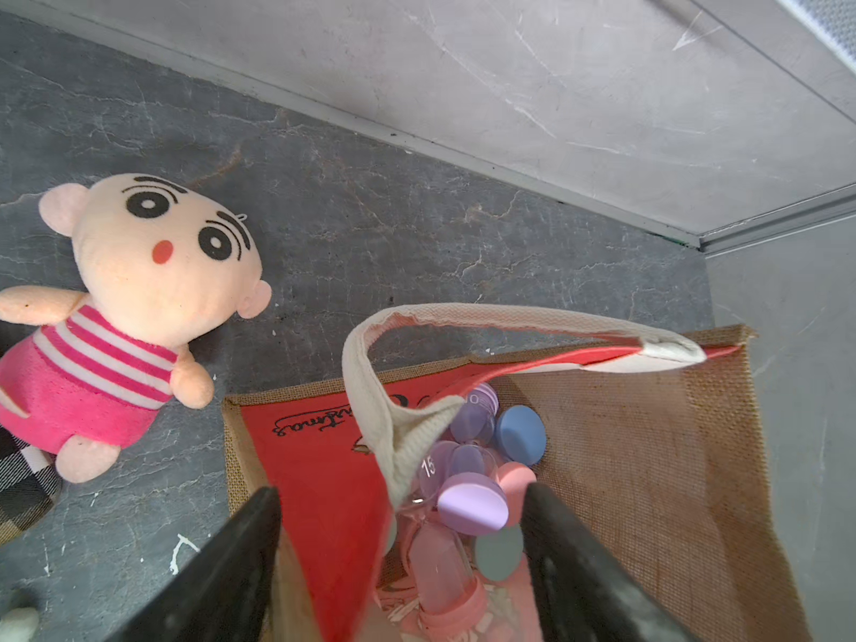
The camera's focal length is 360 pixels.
(1) is the doll @ x=140, y=310 left of the jaws
Solution: Yes
(2) How much more must the gripper move forward for its fingers to be level with the doll @ x=140, y=310?
Solution: 13.4 centimetres ahead.
